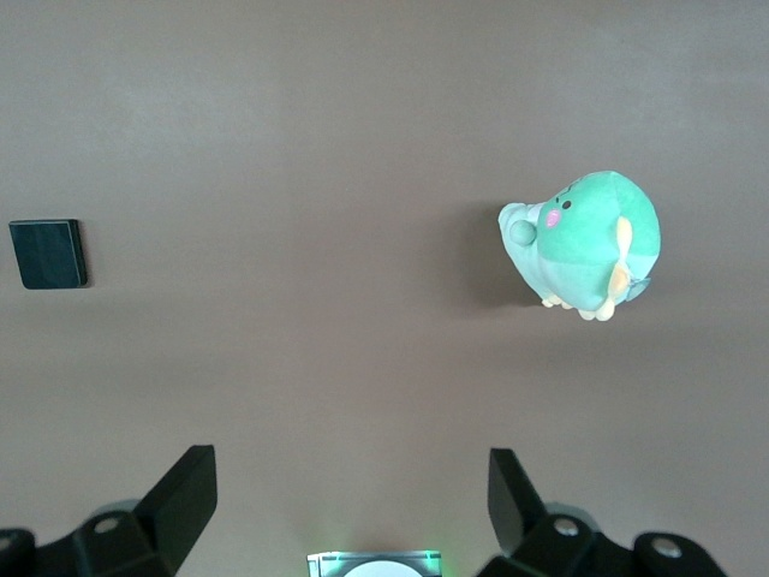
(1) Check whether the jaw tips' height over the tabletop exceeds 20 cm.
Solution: yes
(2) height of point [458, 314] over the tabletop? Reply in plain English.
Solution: Point [458, 314] is 0.0 cm above the tabletop.
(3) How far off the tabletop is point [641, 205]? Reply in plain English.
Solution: Measured up from the tabletop, point [641, 205] is at 16.6 cm.
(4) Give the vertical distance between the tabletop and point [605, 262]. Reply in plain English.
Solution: Measured up from the tabletop, point [605, 262] is at 18.1 cm.
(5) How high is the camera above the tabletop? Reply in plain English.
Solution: The camera is 56.7 cm above the tabletop.
